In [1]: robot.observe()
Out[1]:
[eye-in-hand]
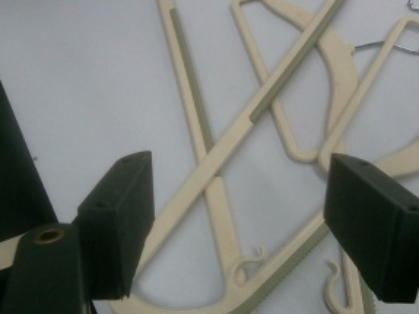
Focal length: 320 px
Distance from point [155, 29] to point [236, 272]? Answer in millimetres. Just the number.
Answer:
192
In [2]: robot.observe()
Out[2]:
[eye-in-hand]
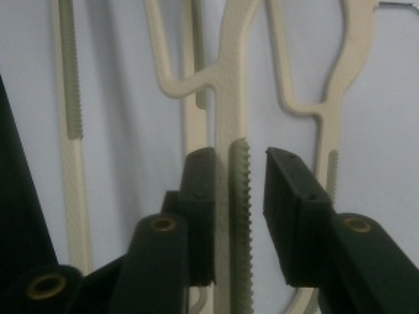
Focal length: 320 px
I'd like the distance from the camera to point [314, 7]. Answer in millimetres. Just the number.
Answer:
206
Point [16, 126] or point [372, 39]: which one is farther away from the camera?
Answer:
point [372, 39]
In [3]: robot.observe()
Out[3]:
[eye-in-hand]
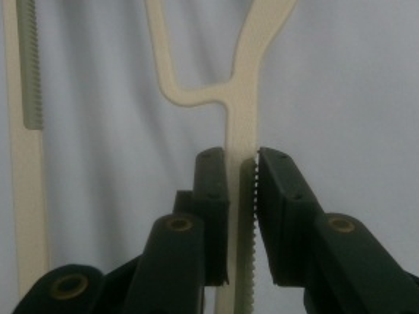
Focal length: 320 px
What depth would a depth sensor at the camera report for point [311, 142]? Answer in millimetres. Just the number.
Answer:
157
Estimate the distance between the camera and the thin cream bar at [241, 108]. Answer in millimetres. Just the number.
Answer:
94
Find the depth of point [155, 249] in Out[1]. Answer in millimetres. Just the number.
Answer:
184
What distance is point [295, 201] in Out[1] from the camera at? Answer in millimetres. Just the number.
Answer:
193
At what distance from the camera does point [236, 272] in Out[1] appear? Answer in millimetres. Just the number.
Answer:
177
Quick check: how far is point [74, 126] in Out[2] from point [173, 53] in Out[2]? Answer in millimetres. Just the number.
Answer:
70
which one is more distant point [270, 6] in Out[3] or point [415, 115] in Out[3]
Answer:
point [415, 115] in Out[3]
